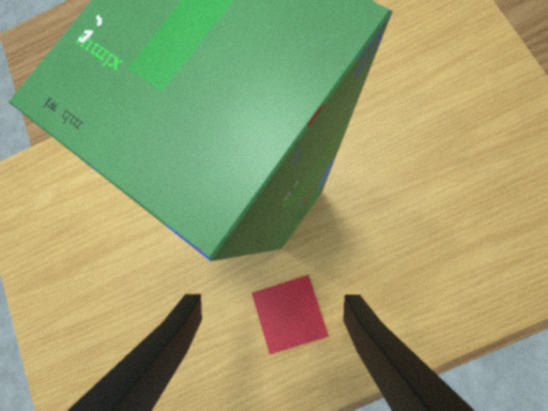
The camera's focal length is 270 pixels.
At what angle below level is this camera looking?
80°

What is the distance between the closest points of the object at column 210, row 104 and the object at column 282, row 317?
3.5cm

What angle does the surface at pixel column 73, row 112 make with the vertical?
90°

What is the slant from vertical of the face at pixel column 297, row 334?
90°

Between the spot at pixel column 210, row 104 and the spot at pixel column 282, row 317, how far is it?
26.5cm

